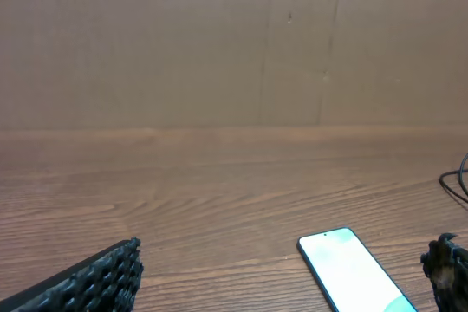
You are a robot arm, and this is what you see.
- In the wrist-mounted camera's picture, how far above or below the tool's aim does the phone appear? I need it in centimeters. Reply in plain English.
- About 17 cm down.
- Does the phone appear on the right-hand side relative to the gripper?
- yes
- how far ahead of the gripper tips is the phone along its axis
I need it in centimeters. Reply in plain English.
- Close to 13 cm.
